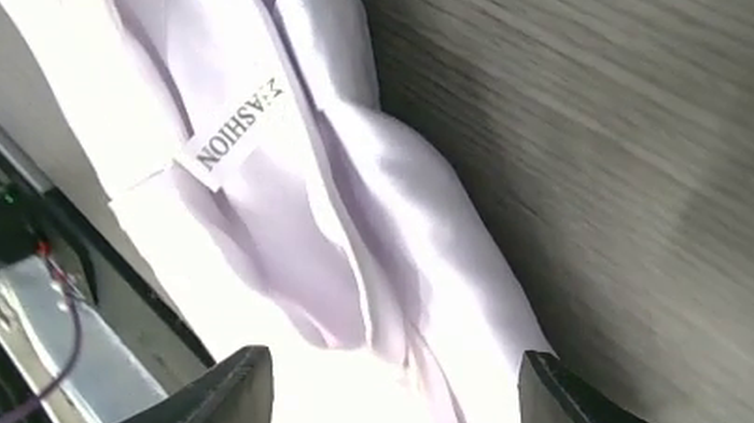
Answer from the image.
Viewed in portrait after a clockwise quarter-turn, does the small printed label at pixel (232, 133) lie toward the bottom or top?

top

Which side of the small printed label at pixel (232, 133) would you tap to send it toward the middle of the picture, right or left?

left

